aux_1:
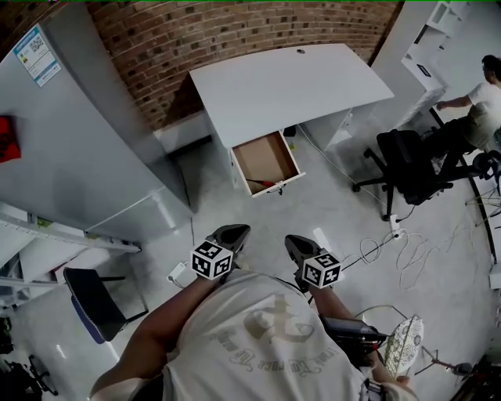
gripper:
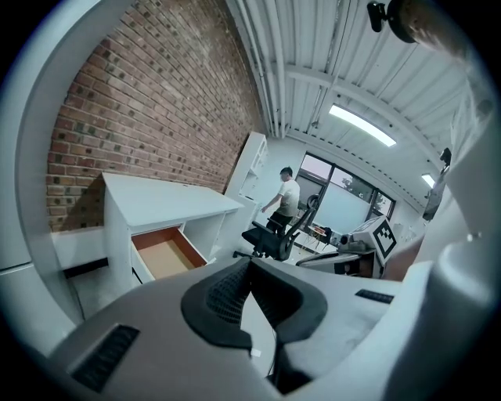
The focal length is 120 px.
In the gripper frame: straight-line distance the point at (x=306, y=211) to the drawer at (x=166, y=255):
1.17 m
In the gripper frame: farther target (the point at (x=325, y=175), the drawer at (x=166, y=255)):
The point at (x=325, y=175)
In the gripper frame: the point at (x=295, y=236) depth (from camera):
1.29 m
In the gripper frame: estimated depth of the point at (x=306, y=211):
1.09 m
